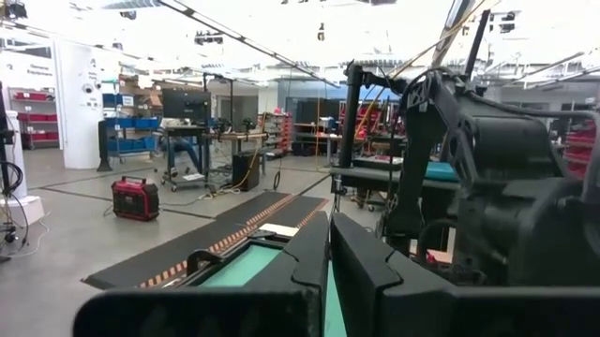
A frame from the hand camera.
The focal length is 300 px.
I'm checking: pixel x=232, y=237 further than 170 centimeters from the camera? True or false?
true

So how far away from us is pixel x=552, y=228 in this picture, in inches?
approximately 7.9 inches

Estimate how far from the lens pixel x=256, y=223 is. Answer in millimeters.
approximately 3116 millimeters

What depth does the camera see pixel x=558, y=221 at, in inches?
approximately 7.9 inches

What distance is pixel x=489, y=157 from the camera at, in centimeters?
approximately 27.0 centimeters

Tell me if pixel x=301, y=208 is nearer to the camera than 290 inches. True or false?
true

